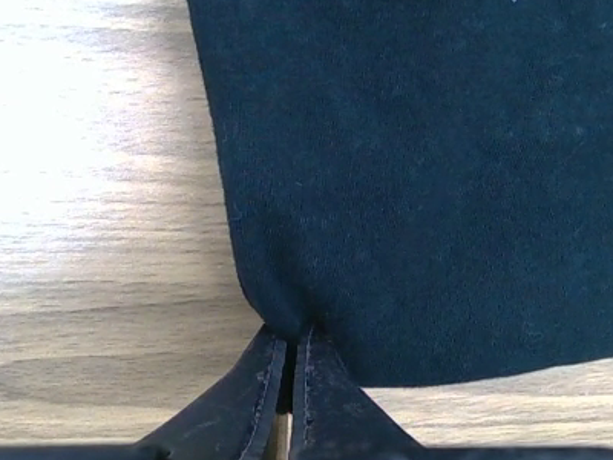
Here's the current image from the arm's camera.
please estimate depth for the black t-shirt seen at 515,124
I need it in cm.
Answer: Roughly 13.4cm
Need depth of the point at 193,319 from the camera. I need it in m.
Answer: Roughly 0.145m
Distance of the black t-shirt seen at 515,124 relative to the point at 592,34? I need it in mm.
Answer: Roughly 24mm
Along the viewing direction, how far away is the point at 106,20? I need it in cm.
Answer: Roughly 11.8cm
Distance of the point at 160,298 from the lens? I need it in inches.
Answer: Roughly 5.6in
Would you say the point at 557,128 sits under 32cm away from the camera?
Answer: Yep
